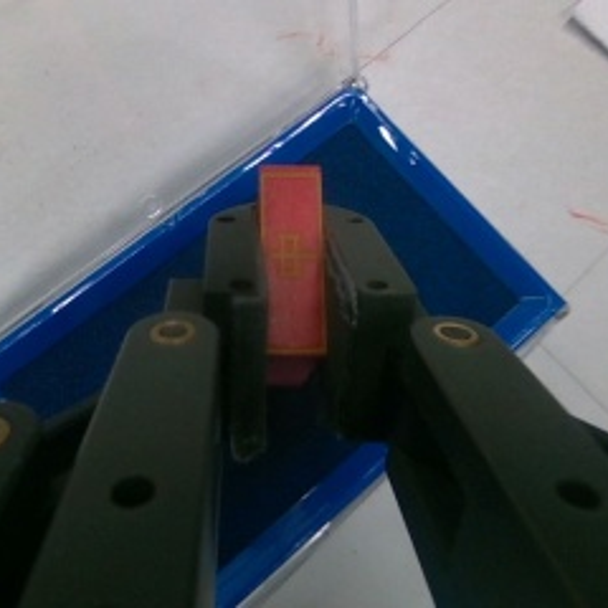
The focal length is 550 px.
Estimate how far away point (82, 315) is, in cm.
13.6
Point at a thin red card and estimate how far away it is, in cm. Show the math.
Position in the image: (292, 262)
Edges: (292, 165), (292, 383)
Span in pixels = 383 − 165 = 218 px
Actual span ≈ 4.3 cm
Distance from the camera = focal length × actual span ÷ span in pixels = 550 × 4.3 ÷ 218 = 10.8 cm
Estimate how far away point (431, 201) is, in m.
0.147
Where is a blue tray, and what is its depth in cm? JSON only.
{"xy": [454, 241], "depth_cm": 14.5}
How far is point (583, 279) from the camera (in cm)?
15.8
